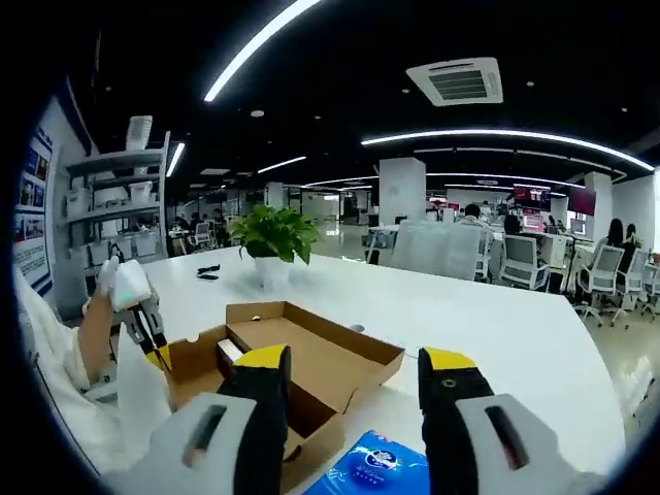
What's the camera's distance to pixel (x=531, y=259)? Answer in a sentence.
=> Its depth is about 1.69 m.
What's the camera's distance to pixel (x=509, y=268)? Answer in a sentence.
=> Its depth is about 1.98 m.
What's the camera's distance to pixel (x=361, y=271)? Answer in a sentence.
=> Its depth is about 1.06 m.
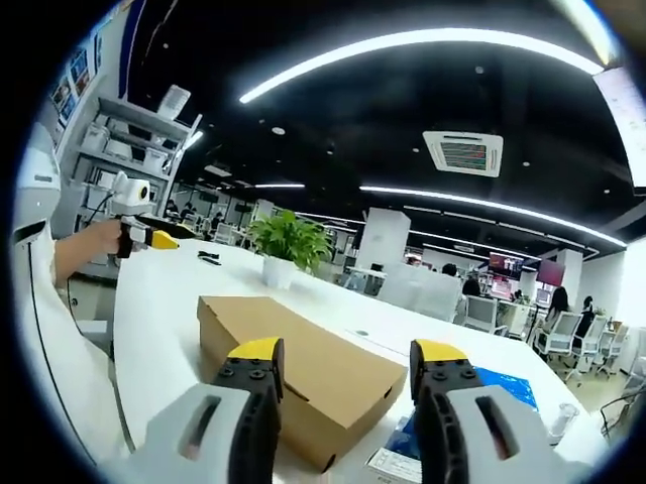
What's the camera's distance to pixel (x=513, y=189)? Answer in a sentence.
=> Its depth is about 2.45 m.
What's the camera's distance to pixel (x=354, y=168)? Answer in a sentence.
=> Its depth is about 3.85 m.
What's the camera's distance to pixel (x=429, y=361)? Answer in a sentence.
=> Its depth is about 0.08 m.
